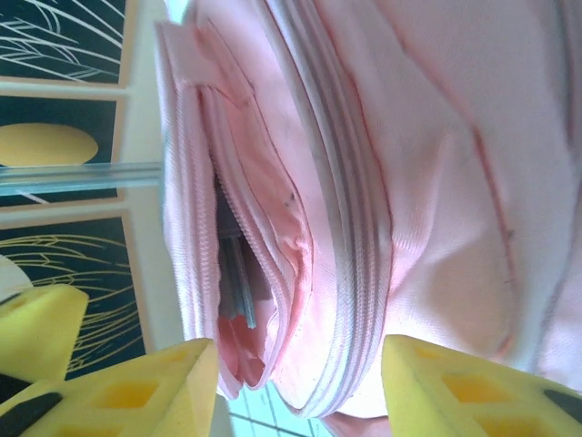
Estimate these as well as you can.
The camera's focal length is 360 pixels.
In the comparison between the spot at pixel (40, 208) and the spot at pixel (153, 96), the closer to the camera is the spot at pixel (153, 96).
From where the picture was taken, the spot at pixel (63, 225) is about 28.0 in away.
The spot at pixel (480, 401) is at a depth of 2.6 in.
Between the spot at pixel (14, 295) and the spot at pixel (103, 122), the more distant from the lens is the spot at pixel (103, 122).
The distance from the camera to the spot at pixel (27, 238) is 26.6 in.
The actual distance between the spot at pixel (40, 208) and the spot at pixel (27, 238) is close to 2.6 in.
